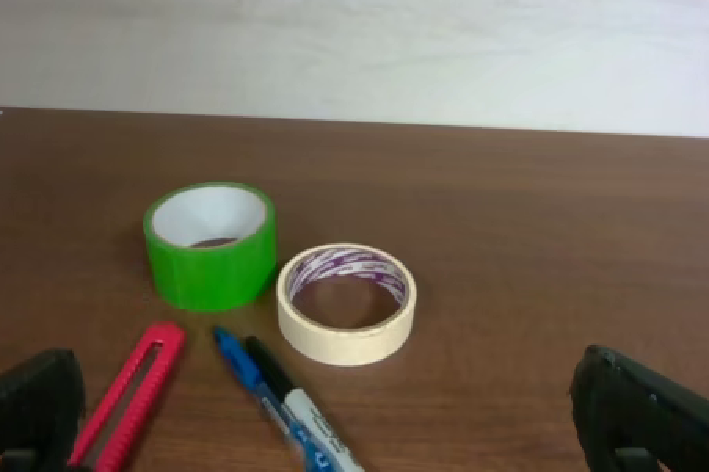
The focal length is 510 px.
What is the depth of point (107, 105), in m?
0.65
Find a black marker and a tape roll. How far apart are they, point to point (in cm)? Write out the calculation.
Black marker: at (297, 403), depth ≈ 26.7 cm
Tape roll: at (210, 221), depth ≈ 39.0 cm
Offset across the image ≈ 11.5 cm
Depth offset = 39.0 − 26.7 = 12.3 cm
Straight-line distance = √(offset across the image² + depth offset²) = √(11.5² + 12.3²) = 16.8 cm
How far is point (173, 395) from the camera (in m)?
0.28
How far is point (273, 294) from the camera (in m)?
0.35
